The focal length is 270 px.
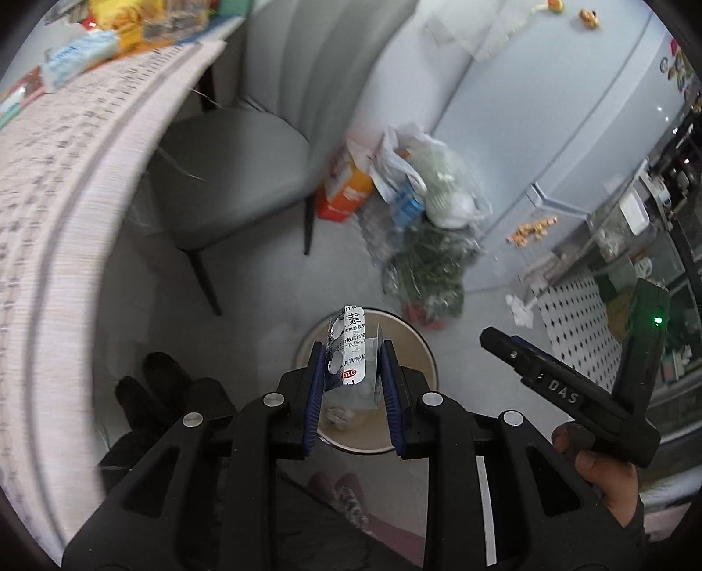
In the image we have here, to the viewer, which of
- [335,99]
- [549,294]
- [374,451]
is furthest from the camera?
[549,294]

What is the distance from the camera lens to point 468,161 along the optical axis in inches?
31.30

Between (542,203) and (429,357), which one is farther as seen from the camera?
(542,203)

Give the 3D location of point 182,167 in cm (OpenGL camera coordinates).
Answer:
(-37.4, 25.4, -47.8)

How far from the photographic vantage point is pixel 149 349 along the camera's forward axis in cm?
66.6

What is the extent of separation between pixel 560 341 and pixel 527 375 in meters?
1.498

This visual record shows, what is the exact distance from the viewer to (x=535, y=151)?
1.784ft

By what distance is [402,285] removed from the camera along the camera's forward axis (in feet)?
2.928

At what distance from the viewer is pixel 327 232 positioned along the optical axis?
1055 mm

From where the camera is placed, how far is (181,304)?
2.501 ft

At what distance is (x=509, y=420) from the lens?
64 millimetres

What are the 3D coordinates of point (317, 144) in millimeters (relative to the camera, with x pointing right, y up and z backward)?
(-69, 289, -515)

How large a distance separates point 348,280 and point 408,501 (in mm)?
820

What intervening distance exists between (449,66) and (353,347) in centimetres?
103.6

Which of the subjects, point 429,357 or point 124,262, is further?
point 124,262

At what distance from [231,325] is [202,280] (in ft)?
0.792

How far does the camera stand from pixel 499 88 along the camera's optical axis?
0.579m

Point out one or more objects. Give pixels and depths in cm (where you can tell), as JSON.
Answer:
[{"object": "silver foil pill blister strip", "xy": [347, 352], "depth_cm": 11.5}, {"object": "fridge", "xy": [571, 110]}]
